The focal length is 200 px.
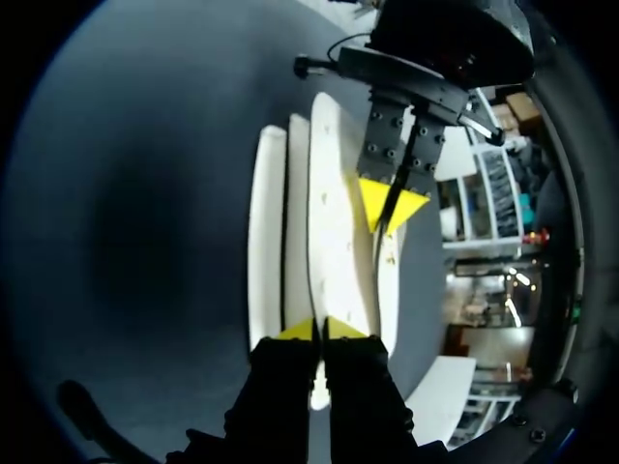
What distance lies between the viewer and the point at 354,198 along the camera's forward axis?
15.1 cm

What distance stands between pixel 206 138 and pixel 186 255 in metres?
0.080

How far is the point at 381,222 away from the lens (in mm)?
147

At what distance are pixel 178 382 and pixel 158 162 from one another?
139 mm

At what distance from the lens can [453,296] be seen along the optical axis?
10.316 feet

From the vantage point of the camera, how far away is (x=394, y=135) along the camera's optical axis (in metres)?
0.115

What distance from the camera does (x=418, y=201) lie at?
134 mm

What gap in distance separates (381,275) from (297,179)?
10.1cm

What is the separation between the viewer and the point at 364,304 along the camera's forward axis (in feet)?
0.481

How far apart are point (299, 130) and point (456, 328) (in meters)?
4.583

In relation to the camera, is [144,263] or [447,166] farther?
[447,166]

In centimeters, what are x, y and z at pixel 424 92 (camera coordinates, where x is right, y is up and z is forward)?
(6.7, 9.5, 9.4)

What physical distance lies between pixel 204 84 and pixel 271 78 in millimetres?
73

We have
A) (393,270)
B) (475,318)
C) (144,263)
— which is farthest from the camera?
(475,318)

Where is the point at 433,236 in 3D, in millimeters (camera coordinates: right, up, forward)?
(293, 10, 470)

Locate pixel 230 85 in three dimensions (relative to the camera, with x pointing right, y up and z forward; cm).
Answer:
(-7.4, 12.9, 12.4)

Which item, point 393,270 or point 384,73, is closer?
point 384,73

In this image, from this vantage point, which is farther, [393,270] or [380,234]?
[393,270]

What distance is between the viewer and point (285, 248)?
14.8cm

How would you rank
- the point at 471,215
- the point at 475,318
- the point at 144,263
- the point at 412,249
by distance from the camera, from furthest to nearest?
the point at 475,318
the point at 471,215
the point at 412,249
the point at 144,263

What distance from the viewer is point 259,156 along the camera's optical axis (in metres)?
0.142

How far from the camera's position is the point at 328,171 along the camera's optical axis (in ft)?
0.428

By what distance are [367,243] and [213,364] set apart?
0.144 meters
